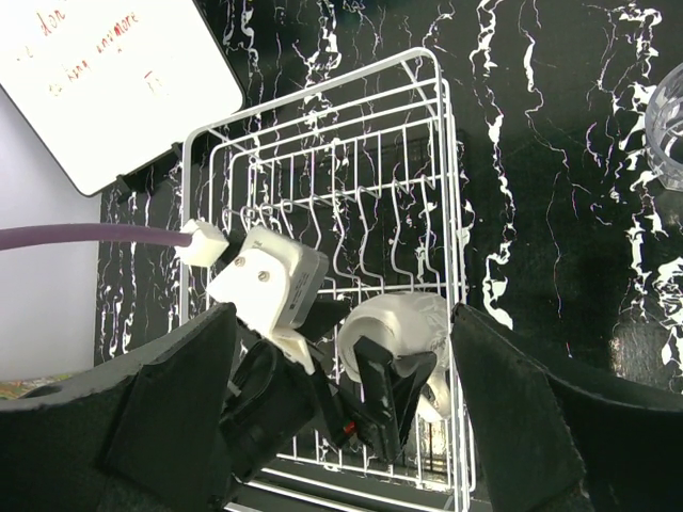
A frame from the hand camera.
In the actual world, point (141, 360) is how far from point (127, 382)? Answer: ~1.3 centimetres.
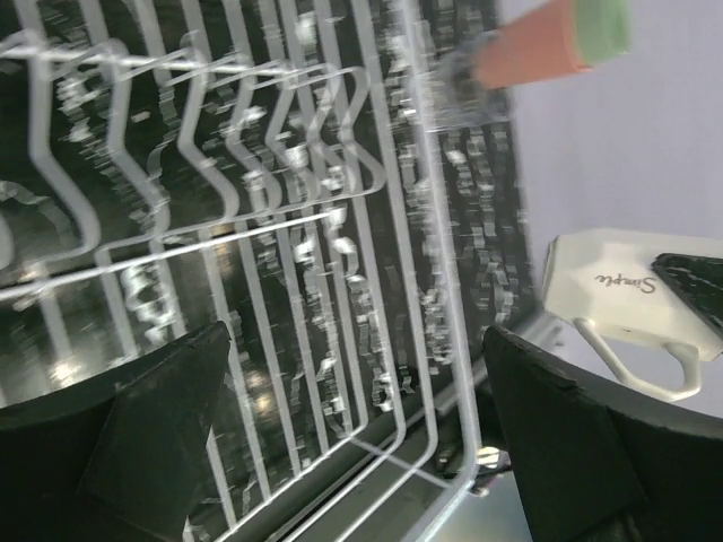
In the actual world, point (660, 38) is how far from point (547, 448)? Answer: ~68.3 centimetres.
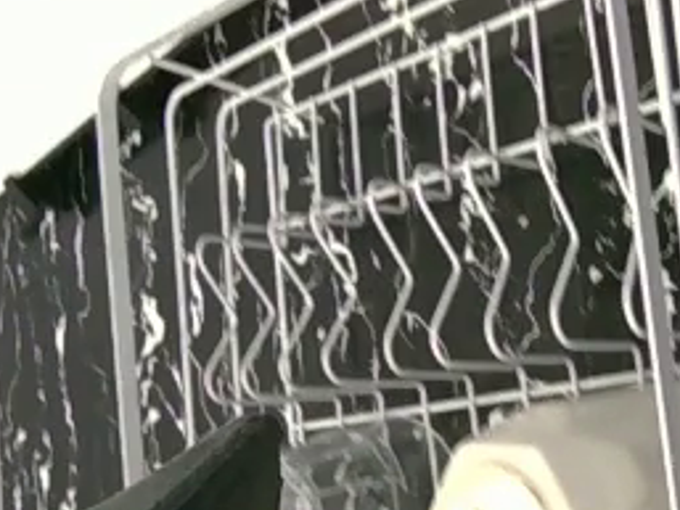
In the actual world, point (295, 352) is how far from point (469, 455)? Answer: ~28.3 centimetres.
